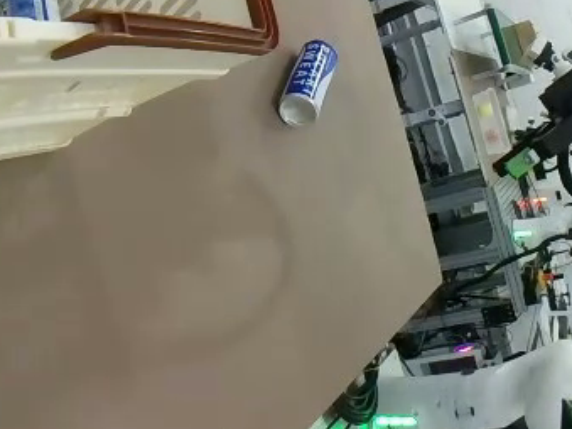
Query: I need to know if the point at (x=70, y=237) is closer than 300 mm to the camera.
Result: no
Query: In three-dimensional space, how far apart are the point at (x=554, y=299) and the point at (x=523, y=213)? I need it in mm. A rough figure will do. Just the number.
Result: 586
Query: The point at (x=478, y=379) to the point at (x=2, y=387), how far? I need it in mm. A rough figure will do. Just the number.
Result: 841
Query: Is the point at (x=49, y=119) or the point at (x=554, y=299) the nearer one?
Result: point at (x=49, y=119)
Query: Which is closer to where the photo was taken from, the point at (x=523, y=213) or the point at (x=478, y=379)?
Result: point at (x=478, y=379)
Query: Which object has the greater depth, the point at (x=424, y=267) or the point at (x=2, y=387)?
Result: point at (x=424, y=267)
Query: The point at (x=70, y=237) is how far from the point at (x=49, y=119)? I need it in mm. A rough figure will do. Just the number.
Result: 135
